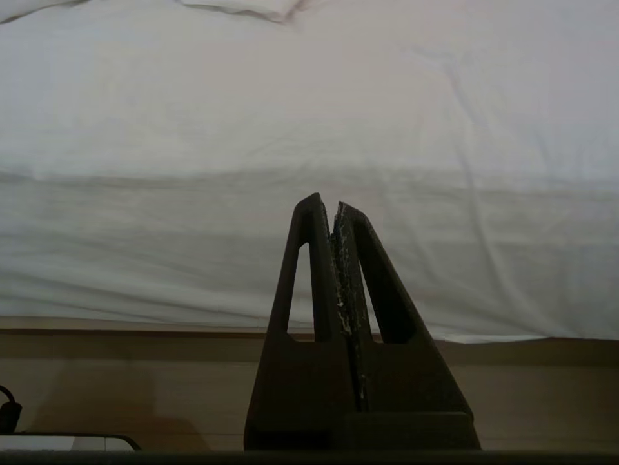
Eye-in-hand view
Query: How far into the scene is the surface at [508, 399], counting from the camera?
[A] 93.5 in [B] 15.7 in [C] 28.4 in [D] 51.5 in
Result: C
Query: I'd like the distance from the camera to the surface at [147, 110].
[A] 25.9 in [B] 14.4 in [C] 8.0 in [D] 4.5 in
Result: B
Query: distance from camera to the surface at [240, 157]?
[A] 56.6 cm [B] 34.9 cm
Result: B
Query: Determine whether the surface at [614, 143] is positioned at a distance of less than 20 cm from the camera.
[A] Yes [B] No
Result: B
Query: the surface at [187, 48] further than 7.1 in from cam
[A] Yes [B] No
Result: A
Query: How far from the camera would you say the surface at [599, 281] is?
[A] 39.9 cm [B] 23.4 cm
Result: A
